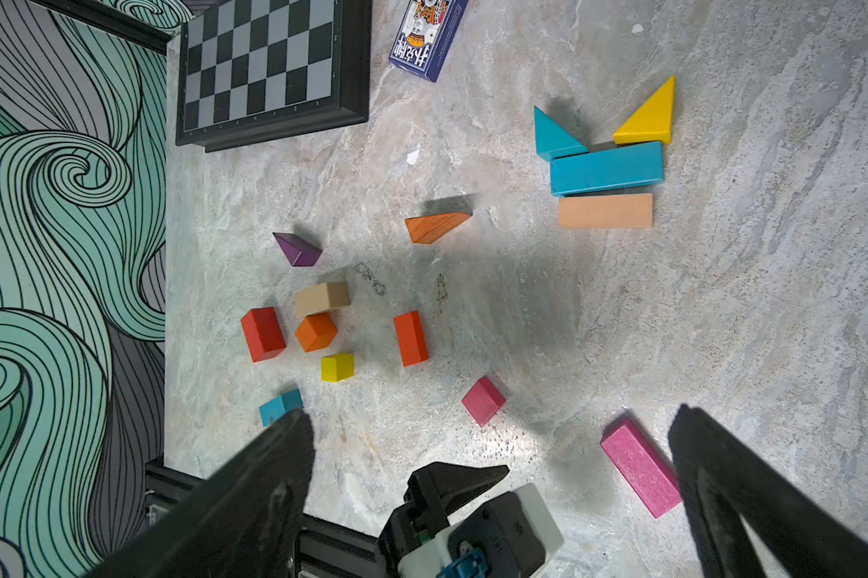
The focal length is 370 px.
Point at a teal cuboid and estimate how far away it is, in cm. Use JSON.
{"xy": [625, 167], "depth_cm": 29.5}
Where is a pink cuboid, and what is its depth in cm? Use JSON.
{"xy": [629, 450], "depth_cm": 28.4}
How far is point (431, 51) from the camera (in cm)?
38.4
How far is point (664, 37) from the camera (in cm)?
30.0
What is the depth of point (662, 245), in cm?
29.2
